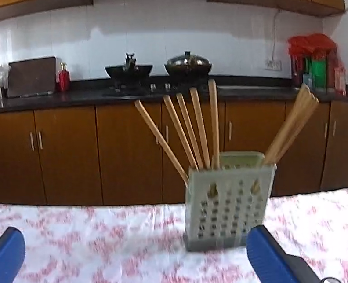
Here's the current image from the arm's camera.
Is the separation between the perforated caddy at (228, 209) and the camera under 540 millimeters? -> Yes.
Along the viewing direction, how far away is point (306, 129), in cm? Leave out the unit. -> 165.9
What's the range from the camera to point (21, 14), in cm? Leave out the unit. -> 170.9
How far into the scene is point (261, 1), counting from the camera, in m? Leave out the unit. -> 1.835
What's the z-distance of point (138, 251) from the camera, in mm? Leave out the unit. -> 403
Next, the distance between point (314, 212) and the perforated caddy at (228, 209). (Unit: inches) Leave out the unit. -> 10.2
